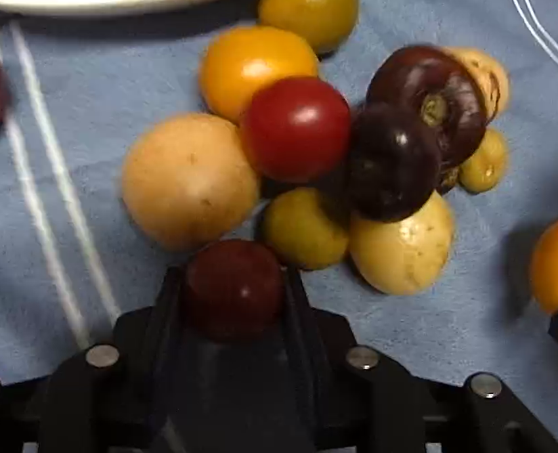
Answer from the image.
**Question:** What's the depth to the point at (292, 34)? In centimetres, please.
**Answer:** around 13.4 centimeters

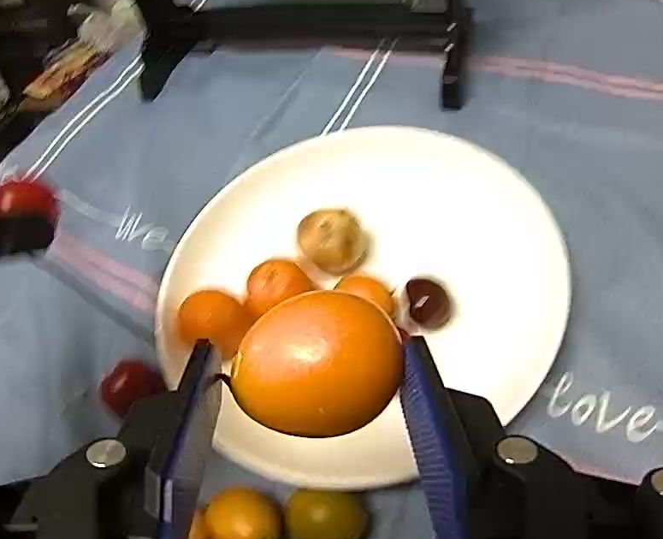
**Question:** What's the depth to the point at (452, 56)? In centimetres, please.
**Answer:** around 42.2 centimeters

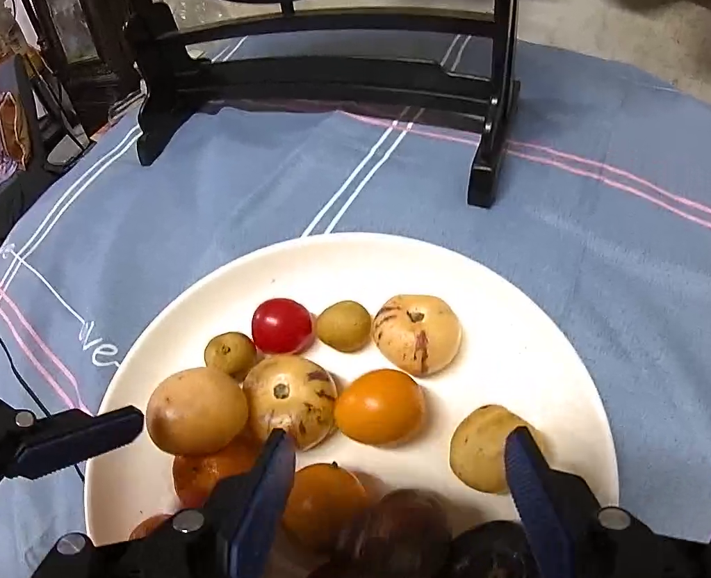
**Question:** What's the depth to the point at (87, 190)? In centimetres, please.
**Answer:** around 38.1 centimeters

